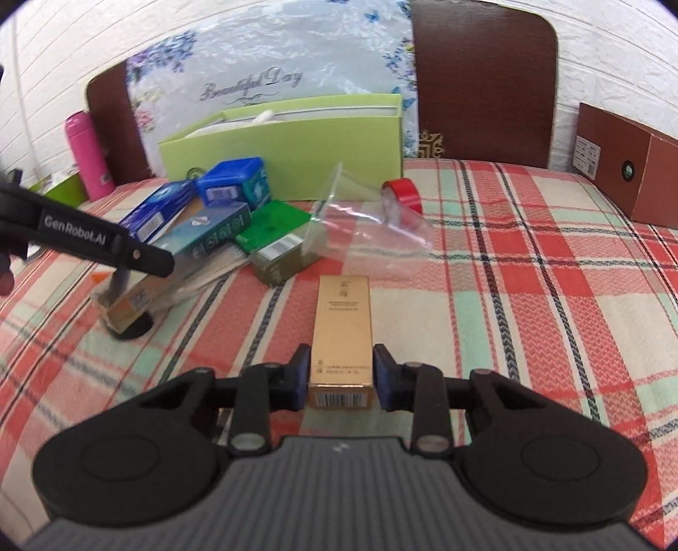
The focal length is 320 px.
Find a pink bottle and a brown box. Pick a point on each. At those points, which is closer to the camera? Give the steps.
Pink bottle: at (93, 155), depth ≈ 45.9 cm
Brown box: at (340, 381), depth ≈ 12.0 cm
Compare the depths: 12.0 < 45.9
Closer: brown box
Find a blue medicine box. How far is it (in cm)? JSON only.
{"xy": [238, 179], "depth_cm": 26.6}
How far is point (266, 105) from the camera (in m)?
0.411
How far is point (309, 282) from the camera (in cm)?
23.1
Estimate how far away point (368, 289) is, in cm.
16.3
